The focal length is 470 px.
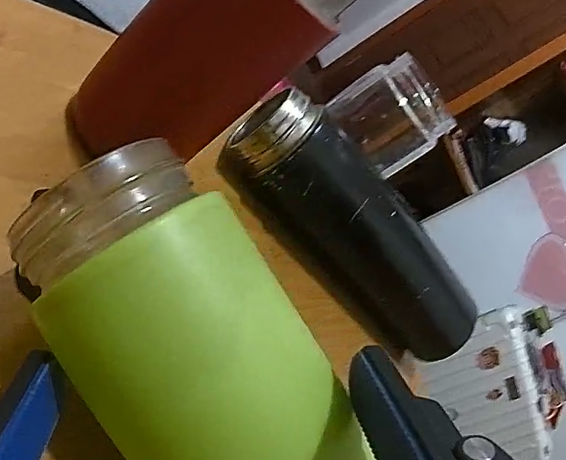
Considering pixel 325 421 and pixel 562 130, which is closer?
pixel 325 421

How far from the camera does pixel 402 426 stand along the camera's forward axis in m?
0.088

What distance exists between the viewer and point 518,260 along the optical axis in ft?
4.427

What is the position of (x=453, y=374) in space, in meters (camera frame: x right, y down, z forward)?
(0.387, 0.315, 0.965)

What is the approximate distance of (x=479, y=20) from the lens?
2.101m

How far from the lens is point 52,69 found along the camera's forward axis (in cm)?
19.5

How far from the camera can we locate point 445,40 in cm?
221.1

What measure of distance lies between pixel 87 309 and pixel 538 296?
1.474m

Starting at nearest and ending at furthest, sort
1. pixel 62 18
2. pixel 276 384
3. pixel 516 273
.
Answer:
1. pixel 276 384
2. pixel 62 18
3. pixel 516 273

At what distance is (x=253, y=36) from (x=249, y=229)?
0.127m

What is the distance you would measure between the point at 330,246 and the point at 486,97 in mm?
1394

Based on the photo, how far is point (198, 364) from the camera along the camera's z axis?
99mm

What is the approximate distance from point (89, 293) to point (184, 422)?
3.6 cm

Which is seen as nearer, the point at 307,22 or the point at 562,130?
the point at 307,22

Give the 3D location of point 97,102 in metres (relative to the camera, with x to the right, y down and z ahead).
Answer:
(-0.074, -0.053, 0.176)

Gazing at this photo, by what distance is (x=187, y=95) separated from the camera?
168mm

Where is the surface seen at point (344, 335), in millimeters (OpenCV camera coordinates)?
(39, 64, 285)

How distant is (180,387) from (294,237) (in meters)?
0.197

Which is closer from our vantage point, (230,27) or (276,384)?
(276,384)

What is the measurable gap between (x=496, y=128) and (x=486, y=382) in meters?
1.008

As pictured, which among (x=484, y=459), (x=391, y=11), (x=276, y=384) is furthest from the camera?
(x=391, y=11)

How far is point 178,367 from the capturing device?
0.098 meters

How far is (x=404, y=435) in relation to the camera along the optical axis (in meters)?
0.086
